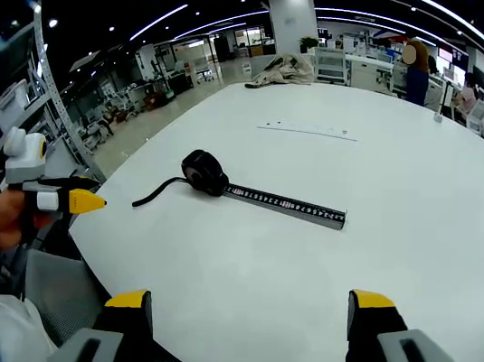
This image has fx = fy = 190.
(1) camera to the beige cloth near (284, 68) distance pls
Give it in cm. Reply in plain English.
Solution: It's 92.1 cm away.
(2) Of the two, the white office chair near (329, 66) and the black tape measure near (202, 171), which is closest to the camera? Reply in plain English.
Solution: Looks like the black tape measure.
